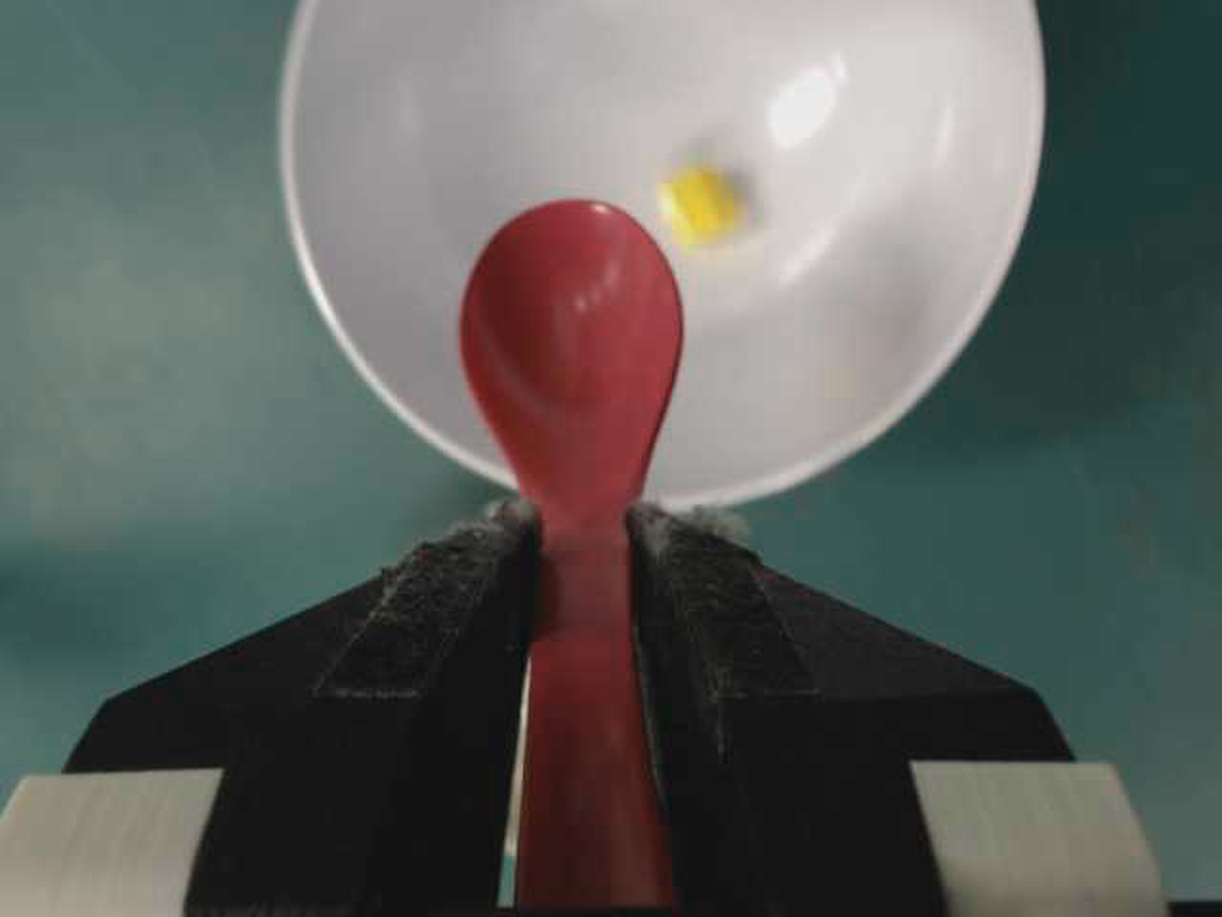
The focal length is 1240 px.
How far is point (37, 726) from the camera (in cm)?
39.6
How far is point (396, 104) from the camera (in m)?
0.26
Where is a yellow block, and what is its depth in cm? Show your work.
Position in the image: (697, 201)
Endpoints: (685, 167), (719, 242)
Span in pixels = √((719 - 685)² + (242 - 167)²) = 82 px
True span ≈ 1.9 cm
Distance = focal length · true span / span in pixels = 1240 · 1.9 / 82 = 28.7 cm
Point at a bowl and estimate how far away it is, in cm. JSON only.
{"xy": [898, 363], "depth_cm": 23.8}
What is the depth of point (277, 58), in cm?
31.6
